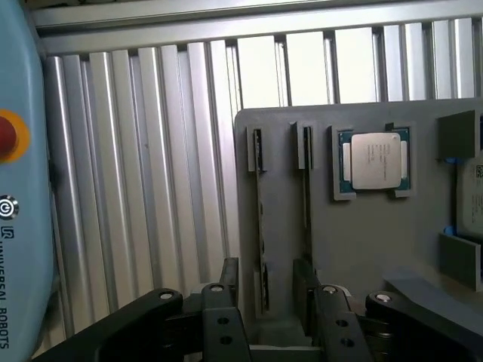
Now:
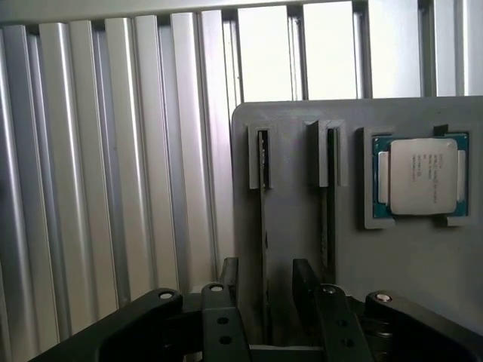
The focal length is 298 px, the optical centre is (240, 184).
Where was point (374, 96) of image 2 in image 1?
[341, 102]
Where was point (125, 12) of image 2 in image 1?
[153, 43]
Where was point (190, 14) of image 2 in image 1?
[202, 43]
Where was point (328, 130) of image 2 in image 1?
[304, 128]
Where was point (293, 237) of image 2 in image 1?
[282, 208]
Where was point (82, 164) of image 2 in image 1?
[123, 158]
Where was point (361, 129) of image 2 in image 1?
[330, 126]
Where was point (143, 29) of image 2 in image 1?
[167, 56]
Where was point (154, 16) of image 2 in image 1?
[175, 46]
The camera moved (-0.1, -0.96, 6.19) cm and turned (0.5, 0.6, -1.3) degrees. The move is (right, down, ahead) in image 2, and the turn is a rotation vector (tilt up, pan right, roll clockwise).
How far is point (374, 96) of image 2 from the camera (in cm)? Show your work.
In image 1: (341, 102)
Lens distortion: small
Without the rotation = (341, 102) rotated by (-0.5, -0.6, 1.3) degrees = (339, 107)
Disparity in x = 339 - 374 = -35 px
Pixels from centre = 339 - 240 = 99 px
Depth = (focal length * move right - pixels from centre * move ahead) / disparity = (298 * (-0.1) - 99 * 6.19) / (-35) = (-29.8 - 612.81) / (-35) = -642.61 / (-35) = 18.4 cm
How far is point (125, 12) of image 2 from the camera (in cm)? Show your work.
In image 1: (153, 43)
Lens distortion: small
Without the rotation = (153, 43) rotated by (-0.5, -0.6, 1.3) degrees = (153, 44)
Disparity in y = 44 - 12 = 32 px
Pixels from centre = 44 - 184 = -140 px
Depth = (focal length * move down - pixels from centre * move ahead) / disparity = (298 * (-0.96) - (-140) * 6.19) / 32 = (-286.08 - (-866.6)) / 32 = 580.52 / 32 = 18.1 cm
